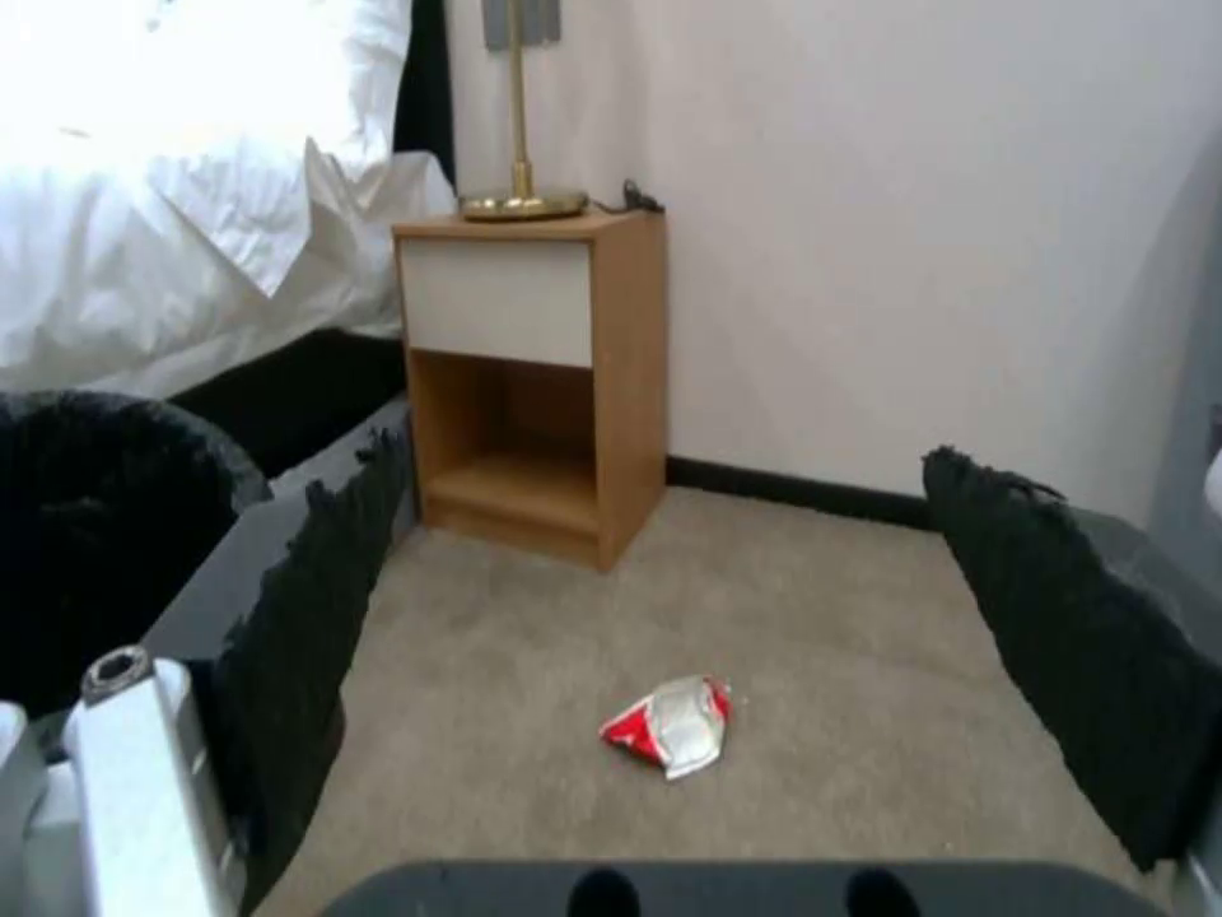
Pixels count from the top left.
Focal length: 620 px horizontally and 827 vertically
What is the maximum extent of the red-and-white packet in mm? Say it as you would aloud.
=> one hundred thirty-three millimetres
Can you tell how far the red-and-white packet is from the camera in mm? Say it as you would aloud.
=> seven hundred fifty-three millimetres
